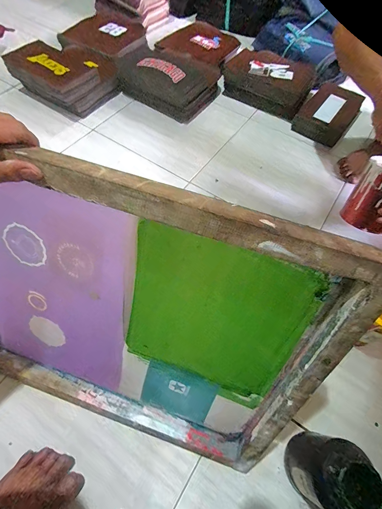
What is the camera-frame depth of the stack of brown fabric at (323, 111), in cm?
92.9
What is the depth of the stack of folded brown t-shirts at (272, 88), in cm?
96.4
